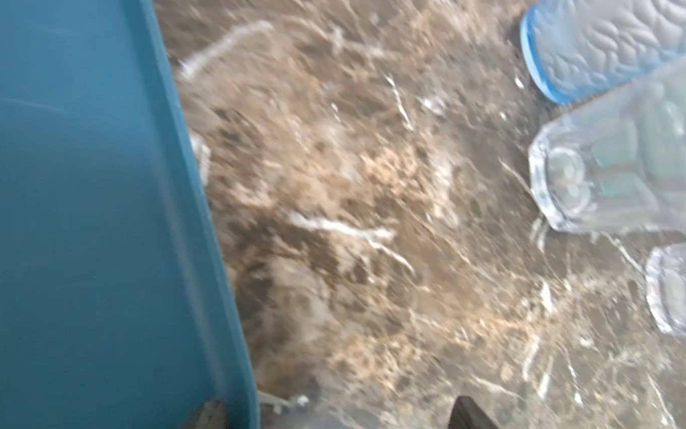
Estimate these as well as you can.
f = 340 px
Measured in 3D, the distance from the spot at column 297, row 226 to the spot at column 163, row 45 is 66 mm.
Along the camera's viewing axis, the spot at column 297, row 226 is 123 mm out.
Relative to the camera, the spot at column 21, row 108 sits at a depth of 84 mm.
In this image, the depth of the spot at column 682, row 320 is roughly 252 mm.
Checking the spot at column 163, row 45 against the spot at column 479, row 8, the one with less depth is the spot at column 163, row 45.
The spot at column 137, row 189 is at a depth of 93 mm.
